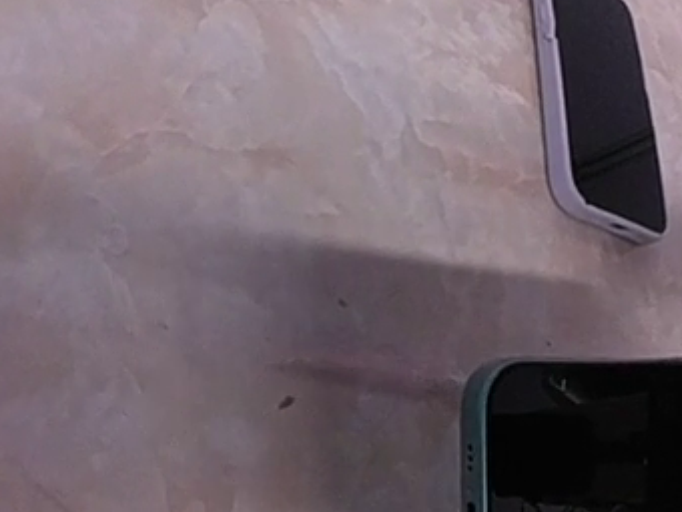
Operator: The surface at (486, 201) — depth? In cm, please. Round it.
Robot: Approx. 26 centimeters.
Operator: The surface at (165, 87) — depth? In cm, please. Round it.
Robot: Approx. 20 centimeters.
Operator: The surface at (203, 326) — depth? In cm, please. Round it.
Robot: Approx. 19 centimeters.
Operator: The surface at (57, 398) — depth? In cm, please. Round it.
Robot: Approx. 16 centimeters.
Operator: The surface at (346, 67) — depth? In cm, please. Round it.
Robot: Approx. 24 centimeters.
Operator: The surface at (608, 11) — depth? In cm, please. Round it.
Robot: Approx. 34 centimeters.
